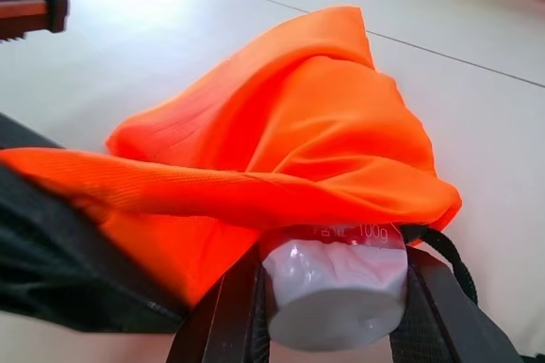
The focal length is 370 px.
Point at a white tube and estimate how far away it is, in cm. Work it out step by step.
Pixel: (333, 277)
Edges: (273, 288), (404, 288)
Size in the image = 404 - 273 = 131 px
True size ≈ 2.6 cm
Distance = focal length · true size / size in the image = 370 · 2.6 / 131 = 7.3 cm
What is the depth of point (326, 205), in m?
0.071
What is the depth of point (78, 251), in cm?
6.7
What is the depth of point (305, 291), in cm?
6.9
